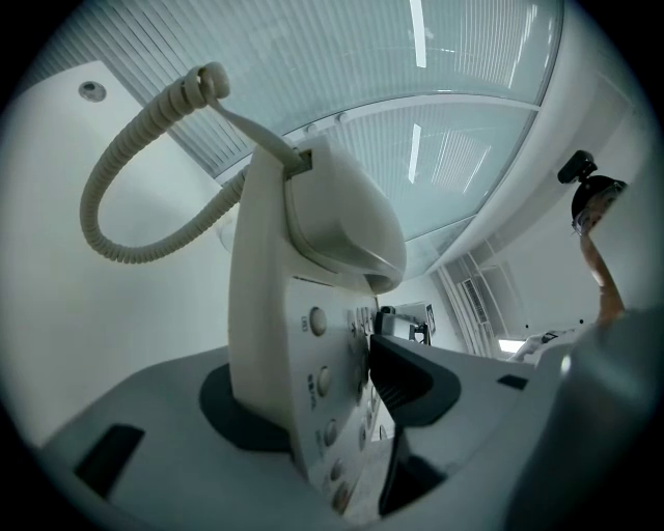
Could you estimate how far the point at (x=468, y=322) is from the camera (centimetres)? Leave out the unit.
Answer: 245.0
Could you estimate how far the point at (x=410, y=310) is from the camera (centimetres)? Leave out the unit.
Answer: 23.5
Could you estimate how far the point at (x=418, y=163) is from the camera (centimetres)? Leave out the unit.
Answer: 57.7
